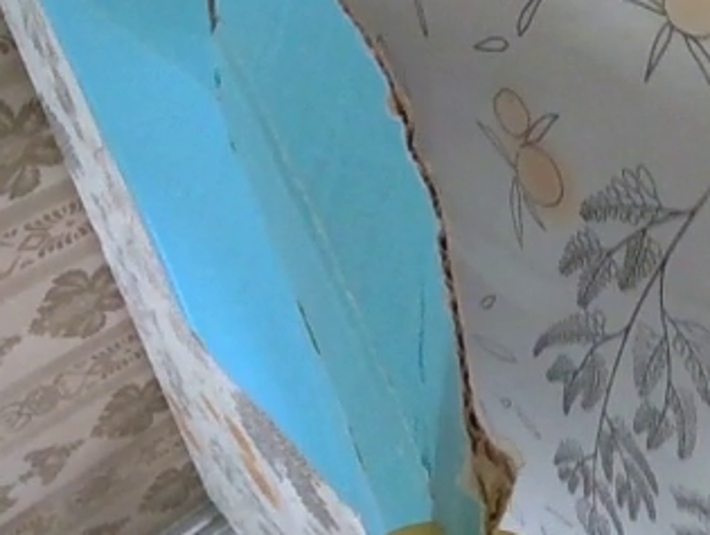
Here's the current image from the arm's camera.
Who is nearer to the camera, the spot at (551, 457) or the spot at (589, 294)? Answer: The spot at (589, 294)
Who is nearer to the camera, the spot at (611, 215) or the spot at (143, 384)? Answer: The spot at (611, 215)
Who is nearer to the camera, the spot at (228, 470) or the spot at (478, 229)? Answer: The spot at (478, 229)
